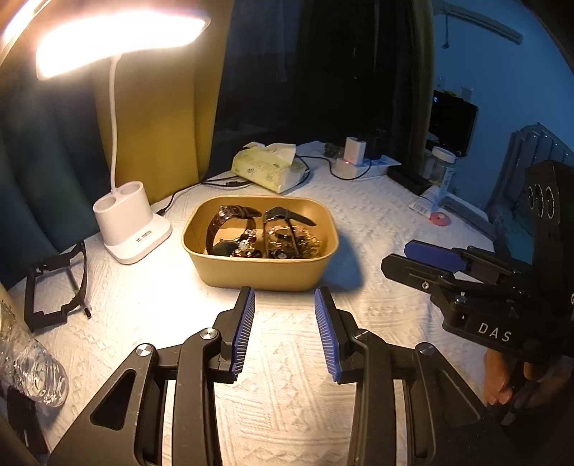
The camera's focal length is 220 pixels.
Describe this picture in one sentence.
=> Black gripper jaws reach over a table with a white textured cover, where a lit lamp, a bin of watches, dark-framed glasses and other small items are set out.
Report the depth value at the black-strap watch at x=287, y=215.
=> 223 mm
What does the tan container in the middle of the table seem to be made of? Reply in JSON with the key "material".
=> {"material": "plastic"}
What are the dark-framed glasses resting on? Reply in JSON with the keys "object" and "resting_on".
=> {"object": "dark-framed glasses", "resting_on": "table with a white textured cover"}
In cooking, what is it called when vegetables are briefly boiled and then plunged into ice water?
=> Blanching
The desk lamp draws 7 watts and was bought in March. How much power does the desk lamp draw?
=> The desk lamp draws 7 watts.
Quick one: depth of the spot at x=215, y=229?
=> 227 mm
